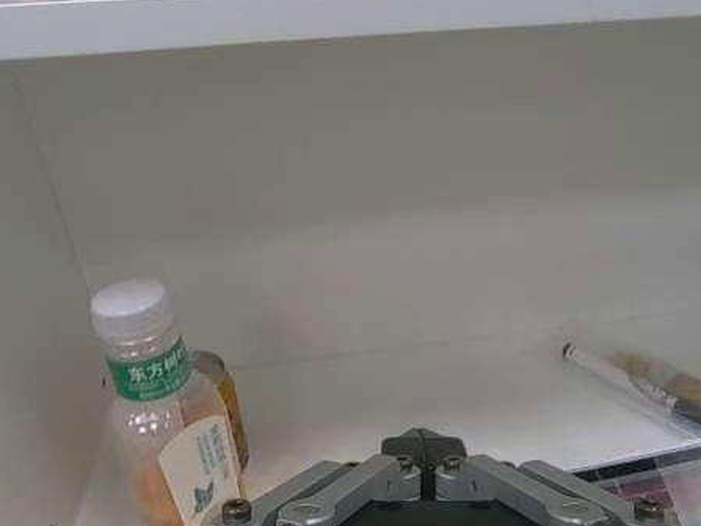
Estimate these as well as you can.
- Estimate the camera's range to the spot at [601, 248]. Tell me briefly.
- The z-distance from the camera to the spot at [601, 248] is 56.0 centimetres.
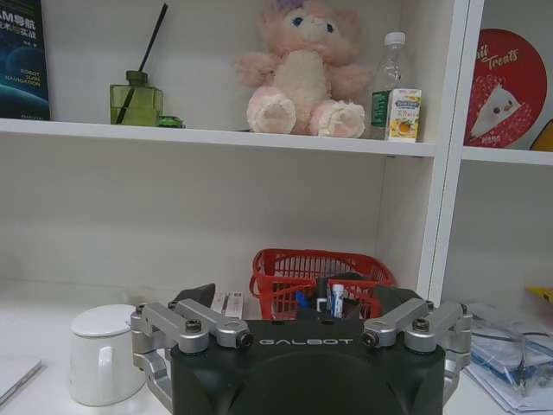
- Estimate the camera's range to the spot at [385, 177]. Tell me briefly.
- The z-distance from the camera to the spot at [385, 177] is 68.1 centimetres.
